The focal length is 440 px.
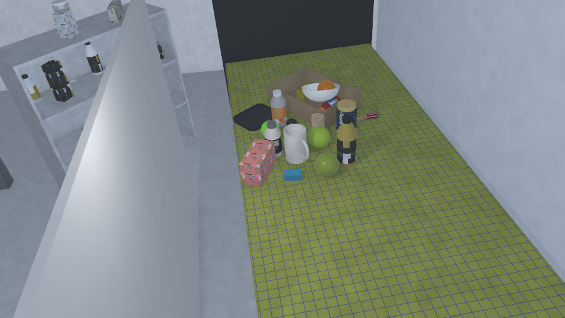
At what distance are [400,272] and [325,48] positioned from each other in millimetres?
1296

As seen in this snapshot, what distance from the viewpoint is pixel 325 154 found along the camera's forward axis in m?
1.31

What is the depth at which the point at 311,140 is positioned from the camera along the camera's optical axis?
1421 mm

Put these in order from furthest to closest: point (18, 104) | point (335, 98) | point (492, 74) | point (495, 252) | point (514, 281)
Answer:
point (18, 104)
point (335, 98)
point (492, 74)
point (495, 252)
point (514, 281)

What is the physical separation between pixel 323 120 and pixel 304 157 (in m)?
0.18

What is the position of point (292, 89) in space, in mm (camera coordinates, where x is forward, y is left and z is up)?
(1772, -40, 281)

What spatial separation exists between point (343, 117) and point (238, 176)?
148.6 centimetres

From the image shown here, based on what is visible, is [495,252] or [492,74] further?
[492,74]

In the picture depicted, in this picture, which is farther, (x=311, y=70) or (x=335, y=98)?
(x=311, y=70)

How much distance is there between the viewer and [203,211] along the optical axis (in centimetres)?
245.8

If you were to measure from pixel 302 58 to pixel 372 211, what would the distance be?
1018mm

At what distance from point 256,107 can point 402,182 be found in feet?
2.17

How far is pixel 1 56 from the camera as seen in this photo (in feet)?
6.91

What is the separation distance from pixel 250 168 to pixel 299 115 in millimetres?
398

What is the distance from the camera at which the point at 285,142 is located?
1365 mm

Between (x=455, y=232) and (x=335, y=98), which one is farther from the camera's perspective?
(x=335, y=98)

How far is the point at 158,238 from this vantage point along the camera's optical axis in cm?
138.4

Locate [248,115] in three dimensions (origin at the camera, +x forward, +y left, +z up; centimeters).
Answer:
(164.3, 13.0, 16.3)

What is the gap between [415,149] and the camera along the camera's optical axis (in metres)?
1.41

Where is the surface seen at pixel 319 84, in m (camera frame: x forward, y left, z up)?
(1.587, -0.134, 0.270)

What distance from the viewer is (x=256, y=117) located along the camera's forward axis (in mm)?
1632

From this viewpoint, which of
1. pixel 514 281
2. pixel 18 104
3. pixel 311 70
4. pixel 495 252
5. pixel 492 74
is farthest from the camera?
pixel 18 104

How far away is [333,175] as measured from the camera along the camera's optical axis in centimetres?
133.8
